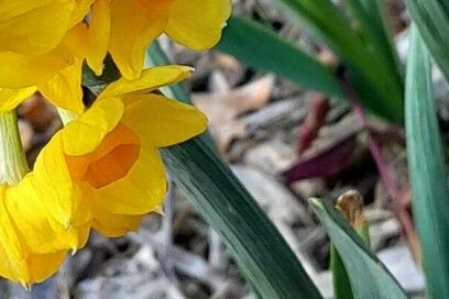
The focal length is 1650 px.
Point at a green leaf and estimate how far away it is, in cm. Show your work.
Position in the image: (238, 222)
Endpoints: (177, 145), (299, 298)
Size in the image = sqrt((299 - 177)^2 + (298 - 145)^2) = 196 px
Real size: about 3.5 cm
Distance = focal length * real size / size in the image = 1650 * 3.5 / 196 = 29.5 cm
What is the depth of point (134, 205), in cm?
26.2
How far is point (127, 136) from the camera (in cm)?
25.8
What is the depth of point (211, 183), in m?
0.288
